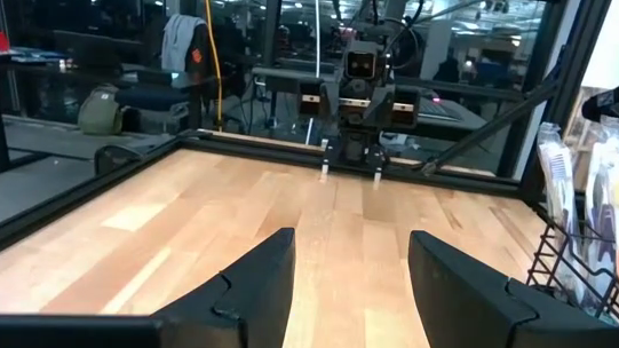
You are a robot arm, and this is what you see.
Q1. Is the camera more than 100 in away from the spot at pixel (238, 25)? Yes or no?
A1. yes

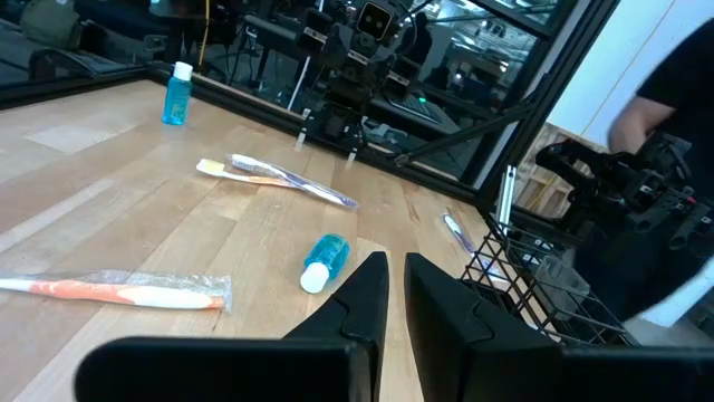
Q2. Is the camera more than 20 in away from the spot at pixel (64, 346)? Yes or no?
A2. no

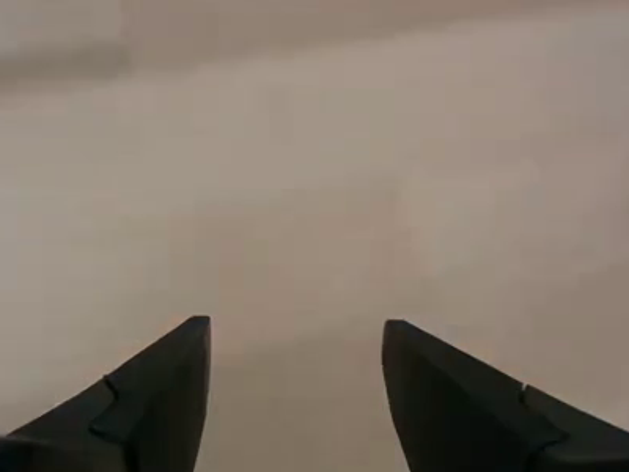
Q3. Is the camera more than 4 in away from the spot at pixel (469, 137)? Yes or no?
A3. yes

